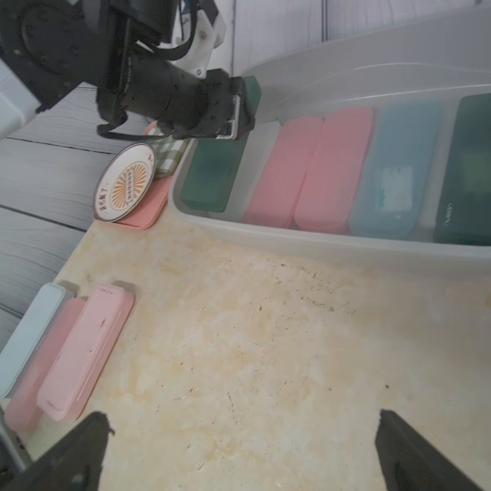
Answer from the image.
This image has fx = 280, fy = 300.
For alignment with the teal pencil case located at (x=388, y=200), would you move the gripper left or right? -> right
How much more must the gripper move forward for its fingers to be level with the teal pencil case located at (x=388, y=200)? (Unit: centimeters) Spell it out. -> twenty-eight centimetres
